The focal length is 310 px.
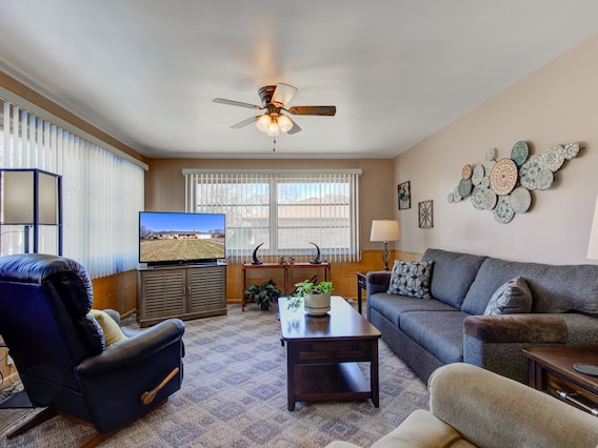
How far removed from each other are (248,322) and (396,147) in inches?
132

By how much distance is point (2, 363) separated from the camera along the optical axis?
2262 mm

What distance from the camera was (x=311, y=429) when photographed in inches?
74.5

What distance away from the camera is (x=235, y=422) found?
1.96 meters

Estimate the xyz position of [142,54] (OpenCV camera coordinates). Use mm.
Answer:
(-1113, -1207, 2179)

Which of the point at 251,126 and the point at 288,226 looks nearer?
the point at 251,126

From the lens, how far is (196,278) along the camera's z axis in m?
4.21

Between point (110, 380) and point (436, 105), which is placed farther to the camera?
point (436, 105)

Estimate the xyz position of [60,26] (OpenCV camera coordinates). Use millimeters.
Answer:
(-1462, -1209, 1859)

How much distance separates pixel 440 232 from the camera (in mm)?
4048

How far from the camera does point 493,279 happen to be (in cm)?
269

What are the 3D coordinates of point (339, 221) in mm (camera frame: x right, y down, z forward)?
(674, -45, 5322)

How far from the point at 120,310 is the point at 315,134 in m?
3.48

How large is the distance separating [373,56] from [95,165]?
3.16m

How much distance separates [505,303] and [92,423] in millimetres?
2623

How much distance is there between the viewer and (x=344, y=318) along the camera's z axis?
2.59 metres

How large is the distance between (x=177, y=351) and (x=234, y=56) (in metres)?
2.13

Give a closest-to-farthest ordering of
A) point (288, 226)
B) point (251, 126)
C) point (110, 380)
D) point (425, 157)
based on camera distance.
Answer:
point (110, 380) < point (251, 126) < point (425, 157) < point (288, 226)

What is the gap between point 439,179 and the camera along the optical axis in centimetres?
403

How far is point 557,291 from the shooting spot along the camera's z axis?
2.16 m

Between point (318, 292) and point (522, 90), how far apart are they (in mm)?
2411

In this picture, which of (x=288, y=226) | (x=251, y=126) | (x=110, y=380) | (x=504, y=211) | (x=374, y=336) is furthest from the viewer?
(x=288, y=226)

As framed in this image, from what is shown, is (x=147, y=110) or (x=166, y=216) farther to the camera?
(x=166, y=216)
